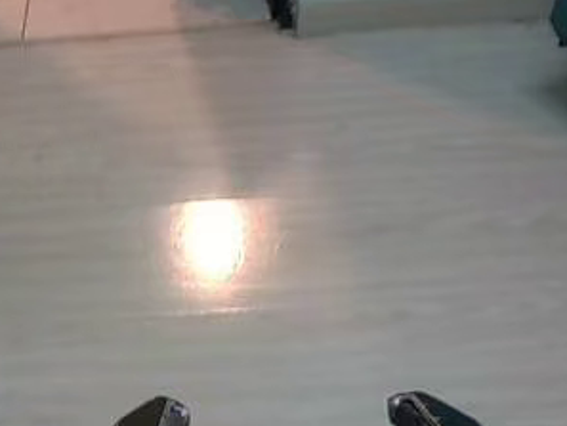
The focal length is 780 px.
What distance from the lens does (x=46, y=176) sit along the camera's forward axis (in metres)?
1.104

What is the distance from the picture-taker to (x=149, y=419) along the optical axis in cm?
9.9

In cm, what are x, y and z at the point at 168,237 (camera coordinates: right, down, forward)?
(-15.2, 3.4, 103.6)

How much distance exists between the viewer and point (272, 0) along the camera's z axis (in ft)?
4.437

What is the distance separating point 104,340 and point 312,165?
392 millimetres

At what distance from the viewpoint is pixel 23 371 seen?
899 mm

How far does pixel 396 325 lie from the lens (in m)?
0.951

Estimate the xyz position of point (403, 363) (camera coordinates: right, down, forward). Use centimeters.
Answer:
(13.8, 17.6, 91.6)

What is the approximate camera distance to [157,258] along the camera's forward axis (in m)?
1.011

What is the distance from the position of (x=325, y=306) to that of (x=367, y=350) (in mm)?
78

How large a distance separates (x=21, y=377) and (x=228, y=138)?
0.460 meters

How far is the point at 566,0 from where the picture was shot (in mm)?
1308

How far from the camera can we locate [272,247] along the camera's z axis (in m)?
1.028

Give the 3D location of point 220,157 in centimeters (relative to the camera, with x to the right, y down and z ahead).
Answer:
(-9.1, -7.6, 113.7)

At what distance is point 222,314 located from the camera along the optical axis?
95.7 centimetres

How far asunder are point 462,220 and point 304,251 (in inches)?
8.52

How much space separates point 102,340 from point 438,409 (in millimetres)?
869
